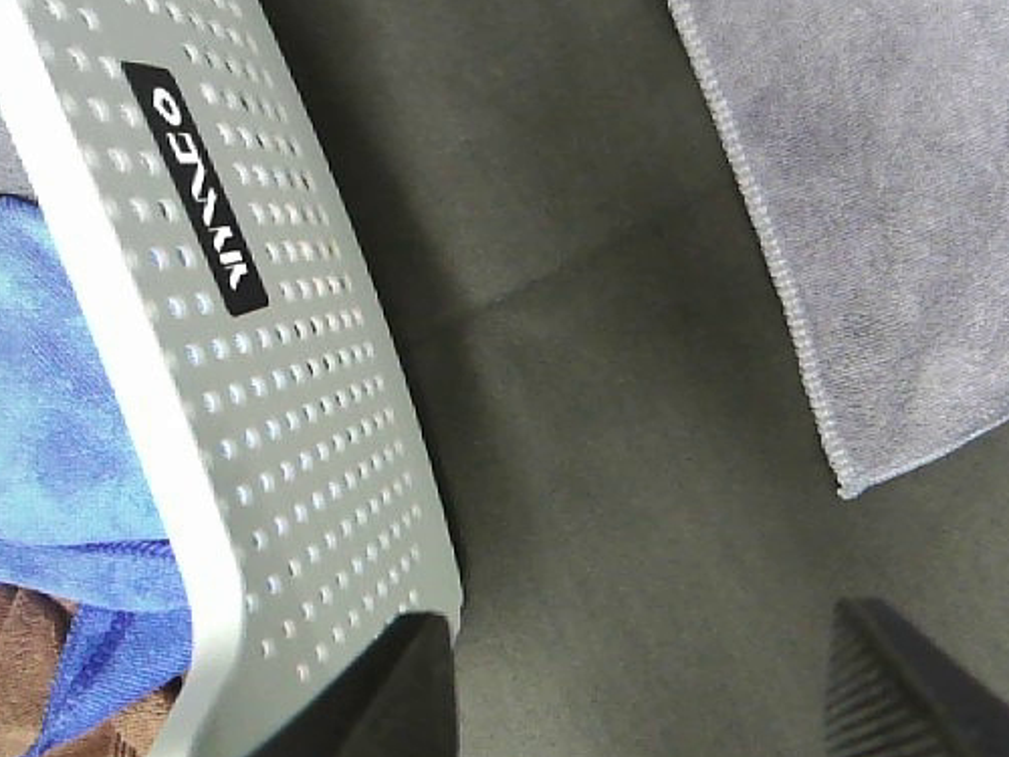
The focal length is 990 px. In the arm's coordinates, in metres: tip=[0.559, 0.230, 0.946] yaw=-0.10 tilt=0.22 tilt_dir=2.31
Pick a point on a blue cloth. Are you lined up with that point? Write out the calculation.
Blue cloth: pixel (77, 531)
Going straight down, the gripper lands at: (725, 374)
Error right in the image ≈ -0.191 m
Error up in the image ≈ -0.047 m
Image right, in the arm's axes = (cos(yaw), sin(yaw)) = (cos(-0.10), sin(-0.10)) = (0.995, -0.100)
Image up, in the arm's axes = (-sin(yaw), cos(yaw)) = (0.100, 0.995)
Move = error right × image right + error up × image up = -0.191 × (0.995, -0.100) + (-0.047) × (0.100, 0.995) = (-0.195, -0.028) m
Target = tip + move = (0.559, 0.230) + (-0.195, -0.028) = (0.364, 0.202) m
Distance to move = √((-0.195)² + (-0.028)²) = 0.197 m
Lined up (within 0.02 m)? 0.197 ≥ 0.02, so no
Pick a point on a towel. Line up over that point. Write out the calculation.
Towel: pixel (1005, 176)
Going straight down, the gripper lands at: (725, 374)
Error right in the image ≈ 0.082 m
Error up in the image ≈ 0.065 m
Image right, in the arm's axes = (cos(yaw), sin(yaw)) = (cos(-0.10), sin(-0.10)) = (0.995, -0.100)
Image up, in the arm's axes = (-sin(yaw), cos(yaw)) = (0.100, 0.995)
Move = error right × image right + error up × image up = 0.082 × (0.995, -0.100) + 0.065 × (0.100, 0.995) = (0.088, 0.056) m
Target = tip + move = (0.559, 0.230) + (0.088, 0.056) = (0.647, 0.286) m
Distance to move = √(0.088² + 0.056²) = 0.104 m
Lined up before the move (within 0.02 m)? 0.104 ≥ 0.02, so no
